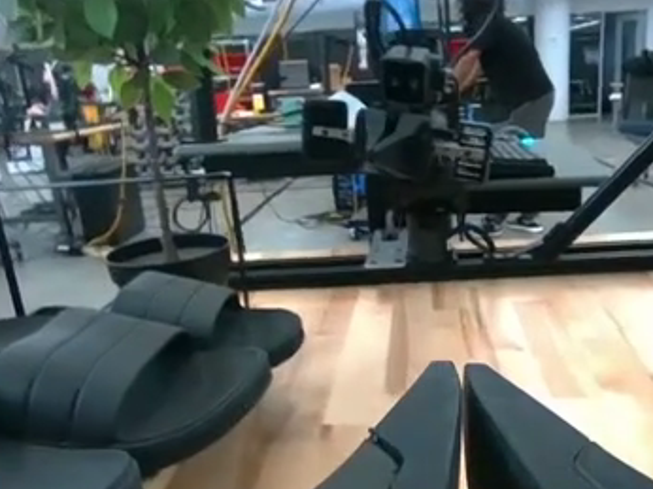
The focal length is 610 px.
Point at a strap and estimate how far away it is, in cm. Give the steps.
Pixel: (182, 303)
Endpoints: (126, 285), (217, 315)
Span in pixels = √((217 - 126)² + (315 - 285)²) = 96 px
True span ≈ 7.5 cm
Distance from the camera = focal length · true span / span in pixels = 610 · 7.5 / 96 = 47.7 cm
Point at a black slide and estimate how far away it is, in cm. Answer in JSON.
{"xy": [106, 382], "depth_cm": 34.2}
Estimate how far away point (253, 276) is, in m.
0.81
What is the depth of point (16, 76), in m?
4.41
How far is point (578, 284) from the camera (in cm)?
73.5
